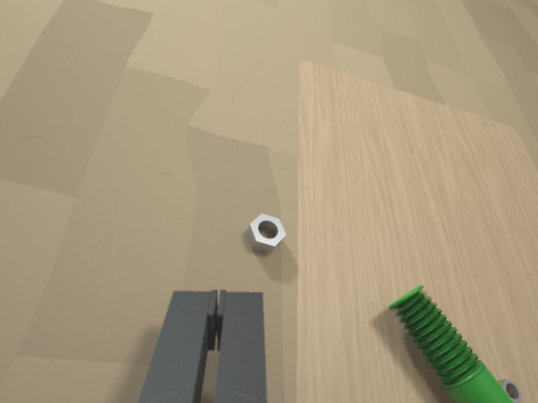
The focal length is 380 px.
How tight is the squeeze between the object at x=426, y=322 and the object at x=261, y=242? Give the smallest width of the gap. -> 2.3 in.
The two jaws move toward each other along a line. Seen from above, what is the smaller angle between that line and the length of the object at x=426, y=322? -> 57°.
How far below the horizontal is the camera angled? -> 51°.
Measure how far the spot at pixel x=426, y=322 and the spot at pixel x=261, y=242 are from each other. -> 3.2 in.
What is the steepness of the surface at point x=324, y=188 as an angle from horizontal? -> 0°.
